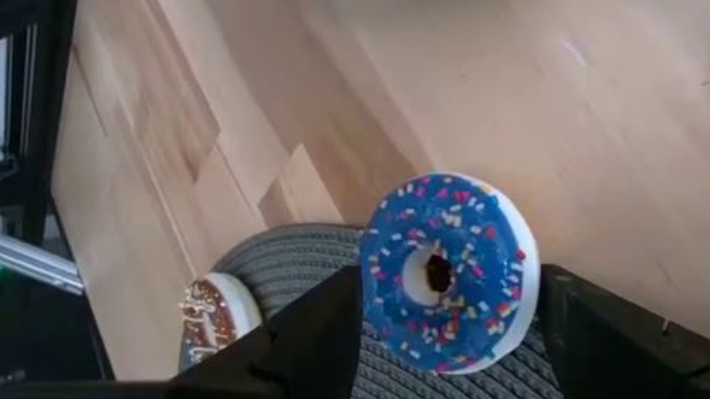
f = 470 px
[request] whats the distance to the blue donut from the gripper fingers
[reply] 0.2 inches.
